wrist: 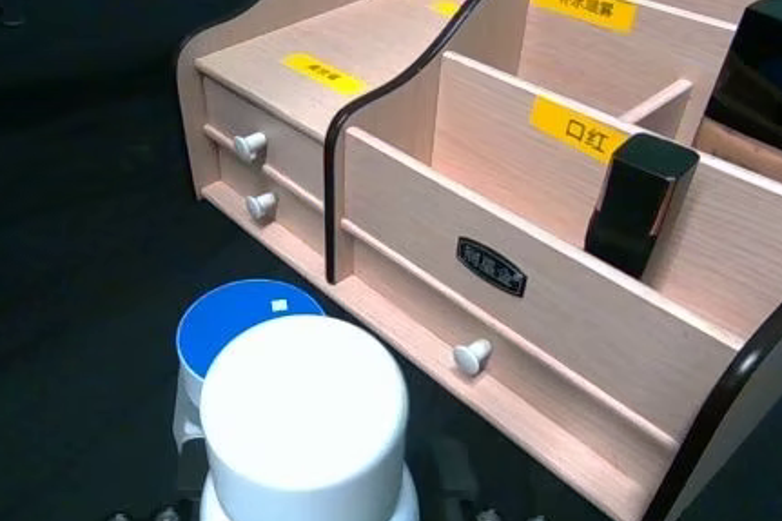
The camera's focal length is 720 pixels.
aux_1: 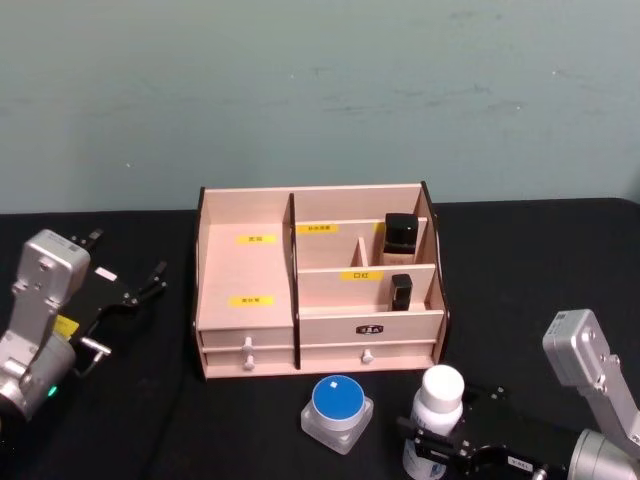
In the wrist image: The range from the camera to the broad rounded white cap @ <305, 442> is 113 mm.
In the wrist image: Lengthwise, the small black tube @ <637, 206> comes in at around 42 mm.
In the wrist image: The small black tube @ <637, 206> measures 20 mm across.
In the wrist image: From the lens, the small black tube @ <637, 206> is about 211 mm away.
